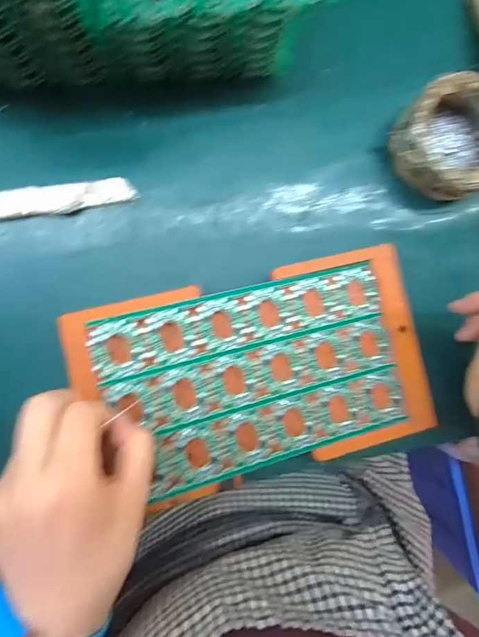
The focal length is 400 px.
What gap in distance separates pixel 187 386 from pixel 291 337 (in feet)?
0.259

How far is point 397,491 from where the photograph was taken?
422 mm

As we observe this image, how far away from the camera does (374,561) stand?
263 mm

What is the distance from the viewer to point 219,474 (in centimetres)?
28.1

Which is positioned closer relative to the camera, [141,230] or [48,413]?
[48,413]

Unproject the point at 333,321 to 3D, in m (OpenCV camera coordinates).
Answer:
(0.070, 0.001, 0.292)

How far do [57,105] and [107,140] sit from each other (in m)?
0.040

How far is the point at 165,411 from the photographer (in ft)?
0.906

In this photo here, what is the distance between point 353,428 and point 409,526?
0.632ft

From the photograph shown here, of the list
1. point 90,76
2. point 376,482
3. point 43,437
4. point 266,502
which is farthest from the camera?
point 376,482

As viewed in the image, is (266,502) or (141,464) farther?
(266,502)

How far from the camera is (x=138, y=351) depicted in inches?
10.75

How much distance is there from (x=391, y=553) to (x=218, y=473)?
0.126 meters

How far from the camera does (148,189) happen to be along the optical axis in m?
0.298

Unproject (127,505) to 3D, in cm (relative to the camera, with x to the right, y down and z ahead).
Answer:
(-6.0, 10.0, 23.5)

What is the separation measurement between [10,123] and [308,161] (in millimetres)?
224

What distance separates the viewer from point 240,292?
0.286 meters

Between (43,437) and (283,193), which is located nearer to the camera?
(43,437)

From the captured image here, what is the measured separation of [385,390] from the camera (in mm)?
297

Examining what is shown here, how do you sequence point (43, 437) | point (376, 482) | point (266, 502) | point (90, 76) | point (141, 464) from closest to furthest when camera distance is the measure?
point (43, 437) → point (141, 464) → point (90, 76) → point (266, 502) → point (376, 482)

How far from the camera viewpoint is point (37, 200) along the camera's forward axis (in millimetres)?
285

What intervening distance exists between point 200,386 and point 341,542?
5.49 inches

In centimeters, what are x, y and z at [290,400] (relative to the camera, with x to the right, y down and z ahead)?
(3.7, 5.7, 28.8)
